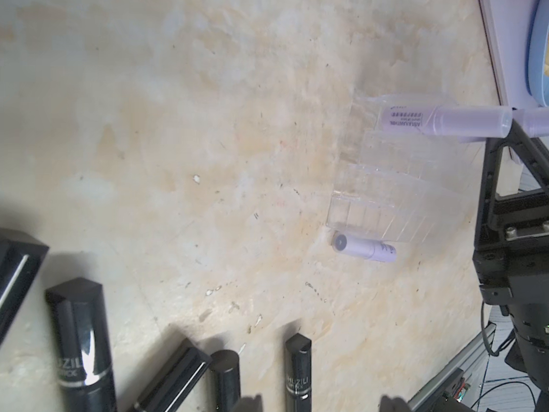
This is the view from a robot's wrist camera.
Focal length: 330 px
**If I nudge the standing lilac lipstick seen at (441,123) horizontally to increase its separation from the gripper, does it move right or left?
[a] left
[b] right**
b

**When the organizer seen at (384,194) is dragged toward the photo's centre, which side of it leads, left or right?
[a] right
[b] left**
b

